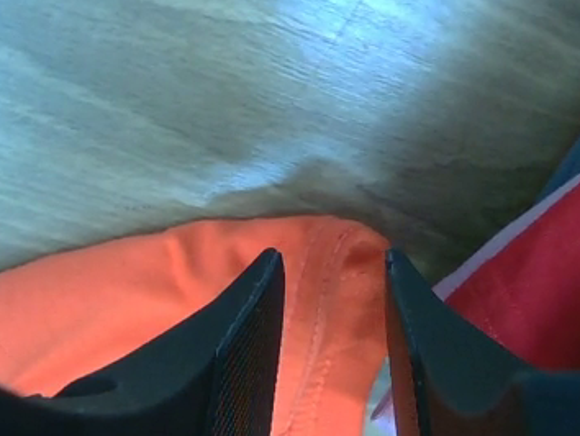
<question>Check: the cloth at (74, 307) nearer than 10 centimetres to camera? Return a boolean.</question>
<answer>false</answer>
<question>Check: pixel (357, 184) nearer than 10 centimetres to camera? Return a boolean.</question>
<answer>false</answer>
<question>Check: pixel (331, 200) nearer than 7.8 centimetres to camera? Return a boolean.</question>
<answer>false</answer>
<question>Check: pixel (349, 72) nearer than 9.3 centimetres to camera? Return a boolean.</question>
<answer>false</answer>
